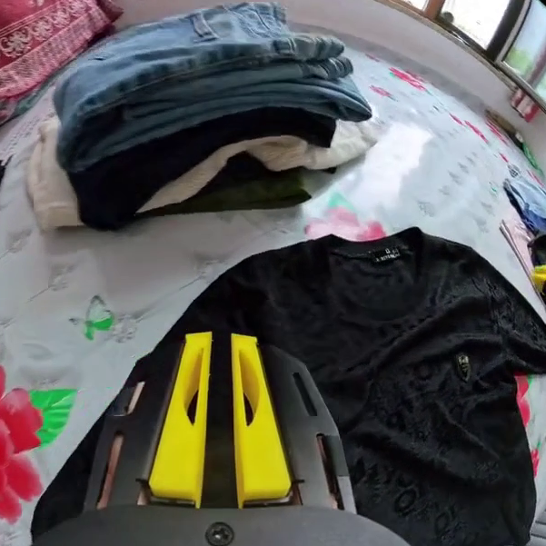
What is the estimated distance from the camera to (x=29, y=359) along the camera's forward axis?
7.77 inches

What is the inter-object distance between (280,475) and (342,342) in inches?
9.68

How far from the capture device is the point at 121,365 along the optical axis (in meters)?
0.225

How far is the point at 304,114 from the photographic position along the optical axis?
28.7 cm

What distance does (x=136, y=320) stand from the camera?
25.3 cm

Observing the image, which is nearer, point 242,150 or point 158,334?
point 158,334

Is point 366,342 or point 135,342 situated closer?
point 135,342

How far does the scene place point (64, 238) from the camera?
0.284m

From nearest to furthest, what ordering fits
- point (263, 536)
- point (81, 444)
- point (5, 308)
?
point (263, 536) < point (81, 444) < point (5, 308)

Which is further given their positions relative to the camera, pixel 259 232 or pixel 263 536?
pixel 259 232

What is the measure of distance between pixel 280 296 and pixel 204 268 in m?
0.096

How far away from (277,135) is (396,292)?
25.5 centimetres

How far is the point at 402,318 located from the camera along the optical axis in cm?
32.4

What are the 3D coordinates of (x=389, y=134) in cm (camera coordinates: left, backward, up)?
(-30.2, -59.3, 36.3)

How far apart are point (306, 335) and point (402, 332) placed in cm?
13.9

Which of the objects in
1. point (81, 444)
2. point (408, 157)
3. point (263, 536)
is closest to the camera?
point (263, 536)

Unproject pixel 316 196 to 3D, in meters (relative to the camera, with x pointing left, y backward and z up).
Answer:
(-0.069, -0.401, 0.120)

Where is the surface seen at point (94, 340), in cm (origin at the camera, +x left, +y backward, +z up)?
(19.7, -23.1, -6.6)

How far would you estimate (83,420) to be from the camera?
186 millimetres

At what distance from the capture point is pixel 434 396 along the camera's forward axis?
0.916ft

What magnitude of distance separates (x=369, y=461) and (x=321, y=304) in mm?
189

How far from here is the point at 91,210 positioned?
23.1 centimetres

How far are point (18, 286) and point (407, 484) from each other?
571mm
